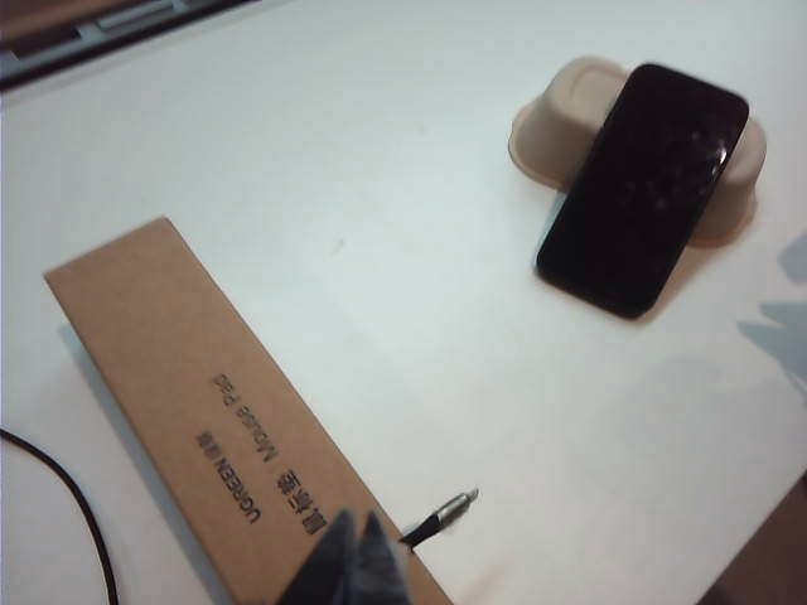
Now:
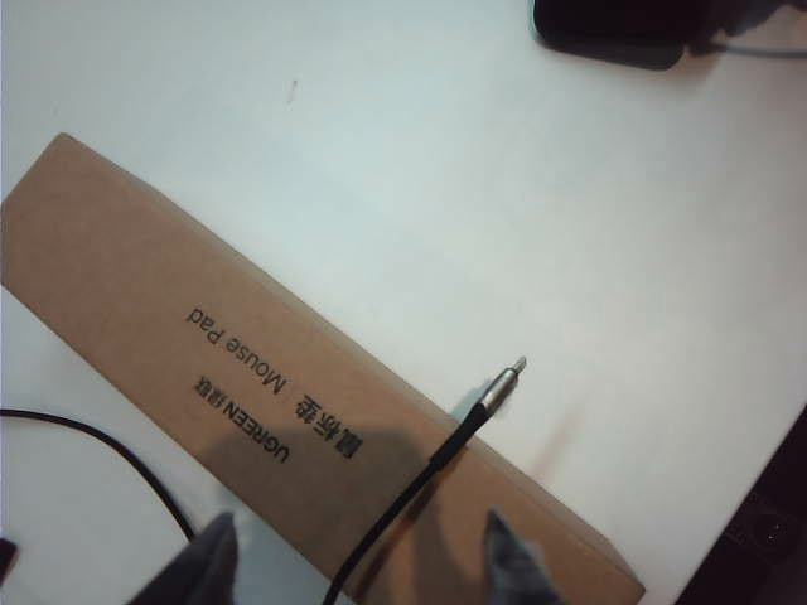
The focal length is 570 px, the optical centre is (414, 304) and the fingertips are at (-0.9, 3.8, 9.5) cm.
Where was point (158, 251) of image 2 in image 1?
[207, 322]
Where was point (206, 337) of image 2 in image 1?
[222, 399]
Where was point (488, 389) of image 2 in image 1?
[445, 505]
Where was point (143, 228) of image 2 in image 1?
[201, 302]
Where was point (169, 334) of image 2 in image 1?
[192, 388]
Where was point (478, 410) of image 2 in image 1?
[431, 521]
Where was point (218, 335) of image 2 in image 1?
[233, 401]
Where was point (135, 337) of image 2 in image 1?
[162, 382]
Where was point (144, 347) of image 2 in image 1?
[167, 393]
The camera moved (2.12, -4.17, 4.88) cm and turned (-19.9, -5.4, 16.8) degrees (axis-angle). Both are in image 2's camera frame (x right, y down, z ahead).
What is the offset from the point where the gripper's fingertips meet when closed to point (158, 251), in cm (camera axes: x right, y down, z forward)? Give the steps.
Same point in image 1: (207, 322)
Lens distortion: small
With the camera's turn undone = (207, 322) rotated by (19.9, 5.4, -16.8) degrees = (245, 176)
Parallax in x = 245 - 158 = 87 px
Pixels from centre = 245 - 414 = -169 px
Depth = (focal length × move right - pixels from centre × move ahead) / parallax = (570 × 2.12 - (-169) × 4.88) / 87 = (1208.4 - (-824.72)) / 87 = 2033.12 / 87 = 23.4 cm
Right of the camera = (x - centre x) × depth / focal length = (158 - 414) × 23.4 / 570 = -10.5 cm
Down from the camera = (y - centre y) × depth / focal length = (251 - 304) × 23.4 / 570 = -2.2 cm
Offset = (right, down, depth) - fingertips = (-10.5, -2.2, 23.4) - (-0.9, 3.8, 9.5) = (-9.6, -6.0, 13.9) cm
Between the fingers? no
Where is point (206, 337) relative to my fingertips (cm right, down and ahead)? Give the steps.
Same point in image 1: (222, 399)
Lens distortion: small
With the camera's turn undone = (222, 399) rotated by (19.9, 5.4, -16.8) degrees = (287, 244)
Parallax in y = 244 - 337 = -93 px
Pixels from centre = 244 - 304 = -60 px
Depth = (focal length × move down - pixels from centre × move ahead) / parallax = (570 × (-4.17) - (-60) × 4.88) / (-93) = (-2376.9 - (-292.8)) / (-93) = -2084.1 / (-93) = 22.4 cm
Right of the camera = (x - centre x) × depth / focal length = (206 - 414) × 22.4 / 570 = -8.2 cm
Down from the camera = (y - centre y) × depth / focal length = (337 - 304) × 22.4 / 570 = 1.3 cm
Offset = (right, down, depth) - fingertips = (-8.2, 1.3, 22.4) - (-0.9, 3.8, 9.5) = (-7.3, -2.5, 12.9) cm
Between the fingers? no
